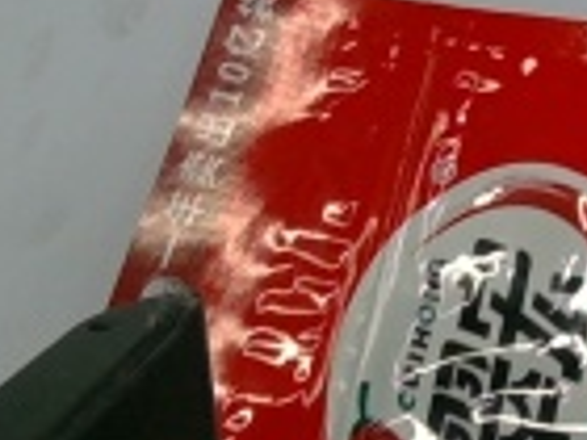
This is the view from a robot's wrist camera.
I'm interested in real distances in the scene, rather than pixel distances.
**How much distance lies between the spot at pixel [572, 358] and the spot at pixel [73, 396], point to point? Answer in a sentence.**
Taking depth into account, the spot at pixel [572, 358] and the spot at pixel [73, 396] are 4.3 inches apart.

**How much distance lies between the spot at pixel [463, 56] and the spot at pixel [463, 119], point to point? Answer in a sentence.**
Taking depth into account, the spot at pixel [463, 56] and the spot at pixel [463, 119] are 0.6 inches apart.

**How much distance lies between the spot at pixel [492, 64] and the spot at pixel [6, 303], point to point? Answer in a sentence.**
Taking depth into account, the spot at pixel [492, 64] and the spot at pixel [6, 303] are 4.7 inches apart.

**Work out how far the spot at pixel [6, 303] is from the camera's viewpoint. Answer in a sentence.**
The distance from the camera to the spot at pixel [6, 303] comes out to 8.6 inches.

